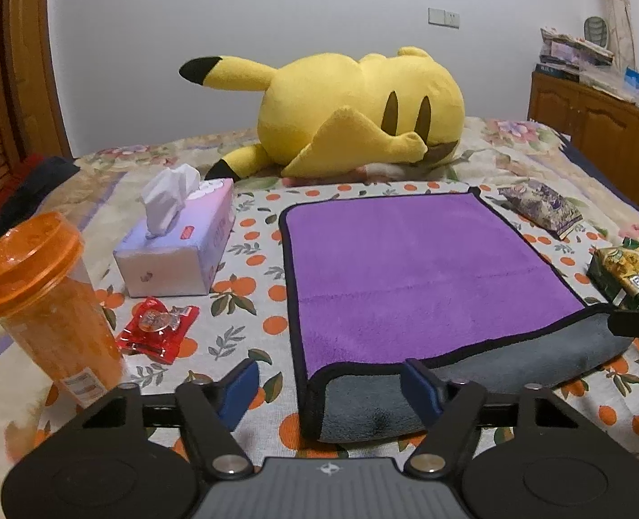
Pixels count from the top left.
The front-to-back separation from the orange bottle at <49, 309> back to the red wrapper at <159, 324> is 11.4 centimeters.
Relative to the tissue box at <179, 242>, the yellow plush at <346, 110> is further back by 16.6 centimeters.
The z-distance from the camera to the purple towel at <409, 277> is 31.2 centimeters.
